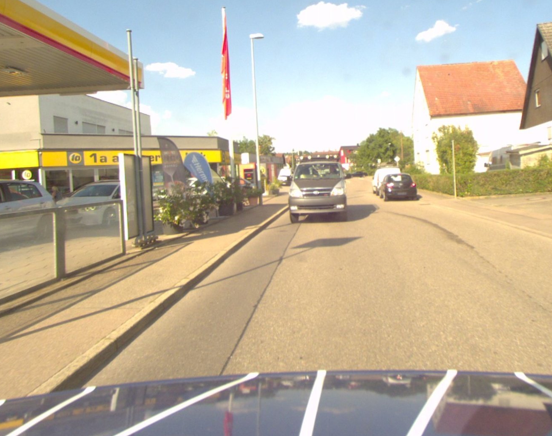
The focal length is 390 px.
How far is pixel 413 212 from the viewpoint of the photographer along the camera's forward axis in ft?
47.2

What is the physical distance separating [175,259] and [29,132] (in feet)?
57.4

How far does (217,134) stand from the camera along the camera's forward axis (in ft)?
85.5

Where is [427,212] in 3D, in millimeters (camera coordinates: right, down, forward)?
(5892, -213, 14188)

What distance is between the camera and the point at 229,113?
588 inches

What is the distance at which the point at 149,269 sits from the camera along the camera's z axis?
7020 millimetres

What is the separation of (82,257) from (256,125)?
11622mm

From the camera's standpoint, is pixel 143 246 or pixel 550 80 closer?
pixel 143 246

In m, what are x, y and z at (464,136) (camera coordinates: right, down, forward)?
(10.54, -4.50, 19.85)

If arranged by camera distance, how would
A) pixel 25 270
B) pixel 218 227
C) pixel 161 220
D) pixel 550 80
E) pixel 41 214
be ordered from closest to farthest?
pixel 25 270
pixel 161 220
pixel 41 214
pixel 218 227
pixel 550 80

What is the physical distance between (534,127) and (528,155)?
32.5 feet

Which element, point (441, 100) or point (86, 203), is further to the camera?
point (441, 100)

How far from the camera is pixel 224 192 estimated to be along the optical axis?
14.1 m

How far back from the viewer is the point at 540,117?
23.6 metres

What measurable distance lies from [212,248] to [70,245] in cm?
423

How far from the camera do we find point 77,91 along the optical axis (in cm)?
1357

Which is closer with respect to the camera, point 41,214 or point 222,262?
point 222,262

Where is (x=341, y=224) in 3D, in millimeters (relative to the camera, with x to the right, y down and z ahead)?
(2119, 182, 11888)

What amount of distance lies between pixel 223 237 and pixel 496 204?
1146 cm

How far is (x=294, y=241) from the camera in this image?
966 centimetres

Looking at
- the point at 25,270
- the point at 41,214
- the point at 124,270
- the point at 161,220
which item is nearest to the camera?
the point at 124,270

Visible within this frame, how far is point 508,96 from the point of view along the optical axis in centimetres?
3481

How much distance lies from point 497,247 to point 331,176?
662 cm
